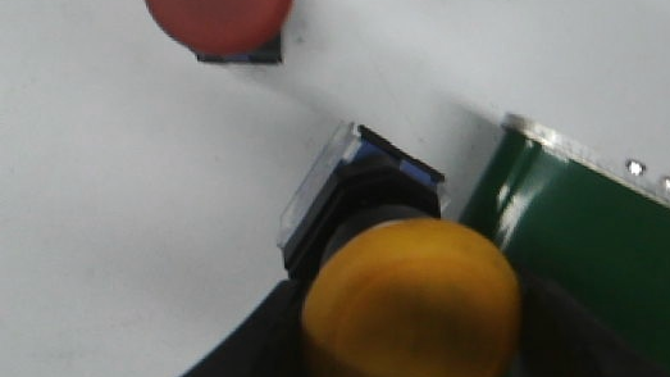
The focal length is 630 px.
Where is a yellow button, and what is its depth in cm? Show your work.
Pixel: (411, 316)
Opposite edges: (302, 325), (519, 325)
Size in the image = 519 - 302 = 217 px
Actual size ≈ 3.8 cm
Depth = focal length × actual size / size in the image = 630 × 3.8 / 217 = 11.0 cm
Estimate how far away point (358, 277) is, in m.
0.10
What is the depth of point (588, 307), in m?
0.20
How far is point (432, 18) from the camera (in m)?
0.25
